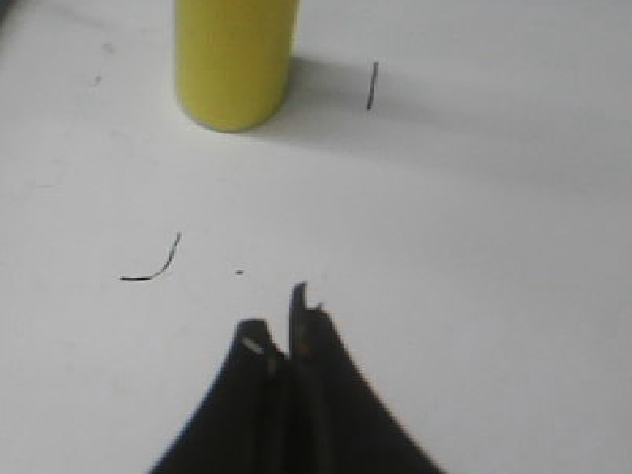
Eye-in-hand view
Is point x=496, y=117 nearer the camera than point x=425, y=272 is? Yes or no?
No
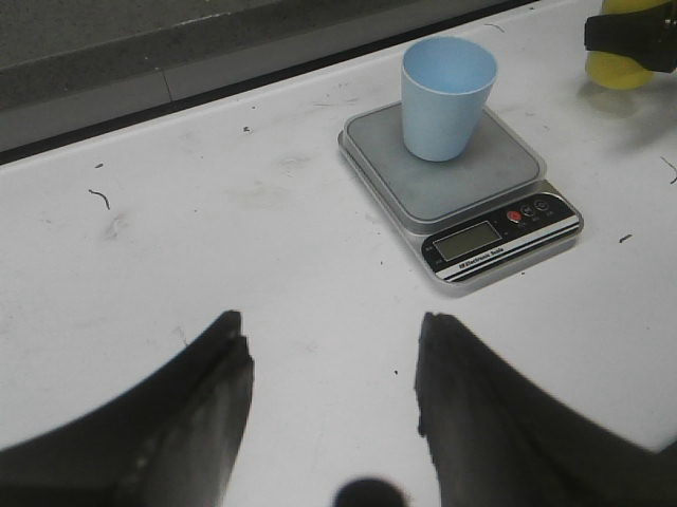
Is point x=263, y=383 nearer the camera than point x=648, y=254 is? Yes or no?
Yes
